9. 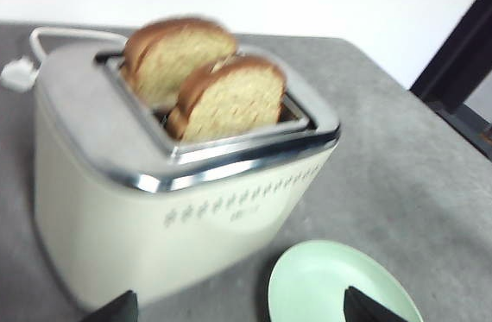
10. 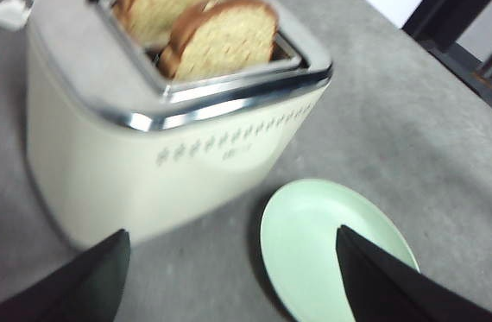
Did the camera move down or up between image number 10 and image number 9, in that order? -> up
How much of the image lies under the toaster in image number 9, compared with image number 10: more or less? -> less
